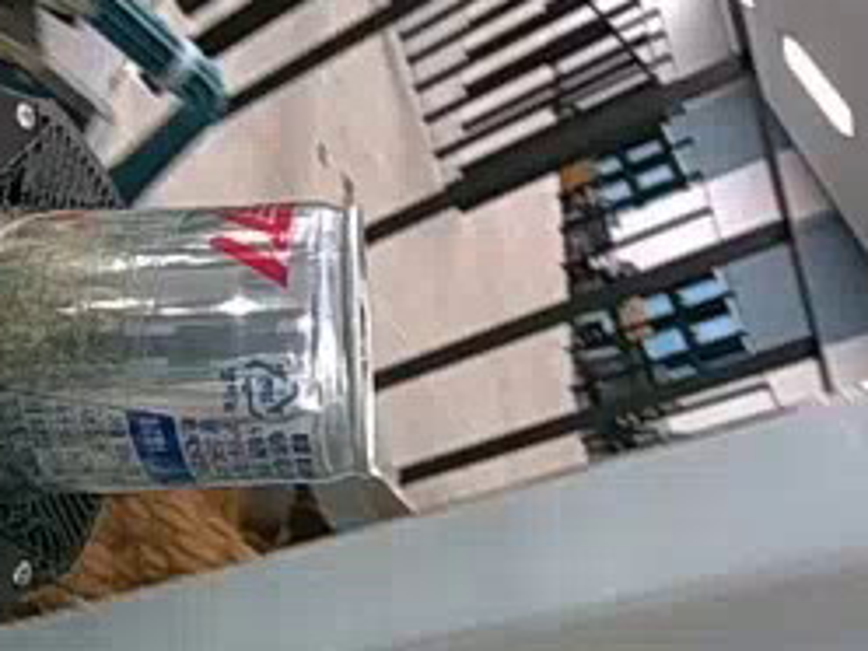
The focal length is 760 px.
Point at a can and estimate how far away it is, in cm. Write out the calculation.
Pixel: (68, 351)
Edges: (38, 216), (54, 492)
Apparent size = √((54 - 38)² + (492 - 216)²) = 276 px
Actual size ≈ 5.1 cm
Depth = focal length · actual size / apparent size = 760 · 5.1 / 276 = 14.0 cm
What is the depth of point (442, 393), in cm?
194.7
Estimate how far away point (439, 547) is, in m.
0.220
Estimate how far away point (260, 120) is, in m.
1.634
